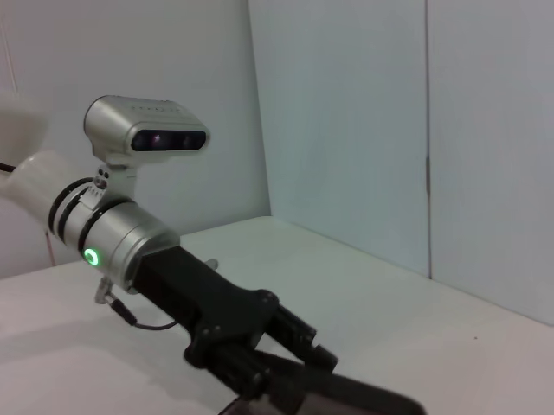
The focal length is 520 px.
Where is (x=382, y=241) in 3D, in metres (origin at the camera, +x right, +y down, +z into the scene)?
(0.123, 0.041, 0.649)

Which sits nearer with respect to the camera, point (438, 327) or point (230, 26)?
point (438, 327)

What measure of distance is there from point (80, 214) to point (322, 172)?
1.452 feet

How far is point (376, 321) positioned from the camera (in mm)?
511

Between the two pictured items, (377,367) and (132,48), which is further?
(132,48)

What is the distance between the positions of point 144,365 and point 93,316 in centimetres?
12.4

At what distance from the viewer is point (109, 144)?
1.037ft

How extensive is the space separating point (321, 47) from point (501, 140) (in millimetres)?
292

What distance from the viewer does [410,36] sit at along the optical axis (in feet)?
1.77

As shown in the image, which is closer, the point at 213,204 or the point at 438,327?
the point at 438,327

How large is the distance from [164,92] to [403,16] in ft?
1.31

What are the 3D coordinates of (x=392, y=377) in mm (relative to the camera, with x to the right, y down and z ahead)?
(88, 136, 424)

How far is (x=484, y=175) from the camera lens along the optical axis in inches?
19.36

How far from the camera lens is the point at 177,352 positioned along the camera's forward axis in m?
0.49

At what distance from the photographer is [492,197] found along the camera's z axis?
49.0 cm

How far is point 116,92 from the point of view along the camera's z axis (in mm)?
761

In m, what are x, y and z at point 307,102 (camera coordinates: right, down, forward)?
(0.034, -0.148, 0.728)

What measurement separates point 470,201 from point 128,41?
0.53m

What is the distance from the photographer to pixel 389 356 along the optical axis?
0.45 m

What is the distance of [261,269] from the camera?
2.136 ft

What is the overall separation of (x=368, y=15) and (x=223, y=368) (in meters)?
0.45
